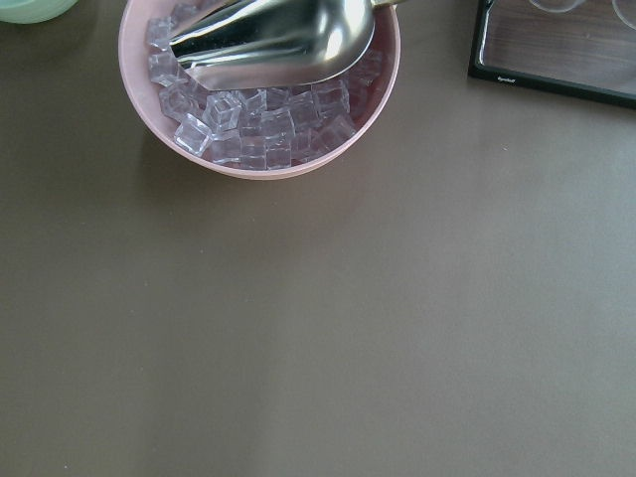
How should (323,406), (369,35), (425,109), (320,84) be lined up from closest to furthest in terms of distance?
(369,35) < (320,84) < (323,406) < (425,109)

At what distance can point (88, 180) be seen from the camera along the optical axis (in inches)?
15.97

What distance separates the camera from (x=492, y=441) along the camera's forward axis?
379 mm

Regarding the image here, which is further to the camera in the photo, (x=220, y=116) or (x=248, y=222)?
(x=248, y=222)

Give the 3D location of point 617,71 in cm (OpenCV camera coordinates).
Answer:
(28.2, -15.7, 43.2)

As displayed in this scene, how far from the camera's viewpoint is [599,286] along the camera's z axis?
402mm

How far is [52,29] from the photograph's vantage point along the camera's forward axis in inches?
16.86

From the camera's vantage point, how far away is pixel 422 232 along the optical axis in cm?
40.6

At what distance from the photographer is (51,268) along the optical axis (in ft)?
1.287

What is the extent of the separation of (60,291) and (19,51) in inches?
9.02

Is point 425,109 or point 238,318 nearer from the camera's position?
point 238,318

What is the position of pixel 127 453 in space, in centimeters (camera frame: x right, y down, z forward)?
(-15.5, 17.5, 37.0)

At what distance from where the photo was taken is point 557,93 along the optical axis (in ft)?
1.408

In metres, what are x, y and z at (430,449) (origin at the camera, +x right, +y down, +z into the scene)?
(0.091, 0.174, 0.377)

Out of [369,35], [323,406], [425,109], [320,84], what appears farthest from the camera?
[425,109]

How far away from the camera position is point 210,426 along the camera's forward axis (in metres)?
0.375

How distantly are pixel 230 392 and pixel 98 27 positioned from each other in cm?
35.5

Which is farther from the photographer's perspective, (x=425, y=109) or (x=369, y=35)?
(x=425, y=109)

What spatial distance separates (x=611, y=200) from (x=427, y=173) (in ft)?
0.553

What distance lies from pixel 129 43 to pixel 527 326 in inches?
15.33

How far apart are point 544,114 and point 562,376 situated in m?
0.235

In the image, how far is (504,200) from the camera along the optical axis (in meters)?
0.413

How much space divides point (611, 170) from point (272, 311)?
333 mm
